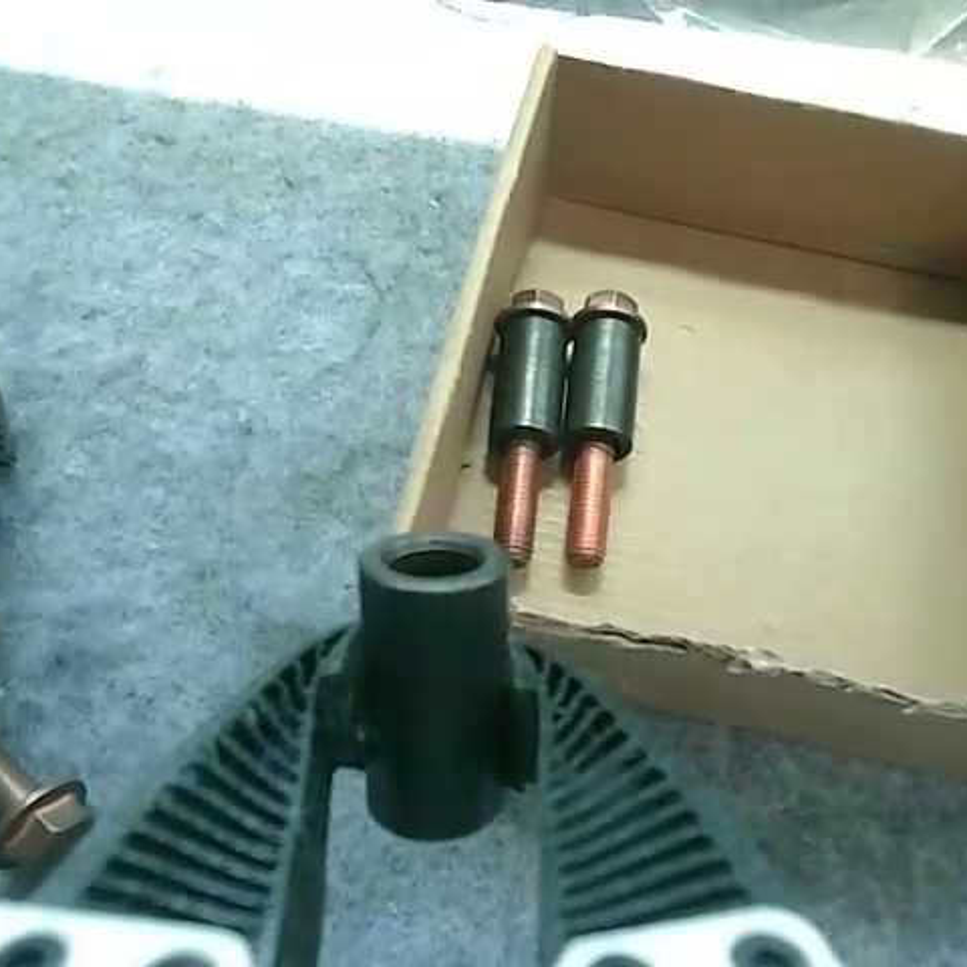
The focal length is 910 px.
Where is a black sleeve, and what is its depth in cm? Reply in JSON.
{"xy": [436, 607], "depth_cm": 10.2}
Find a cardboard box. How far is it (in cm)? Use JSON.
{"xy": [784, 696], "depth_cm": 17.6}
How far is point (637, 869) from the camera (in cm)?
8.4
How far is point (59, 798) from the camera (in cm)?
18.2
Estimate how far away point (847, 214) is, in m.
0.261
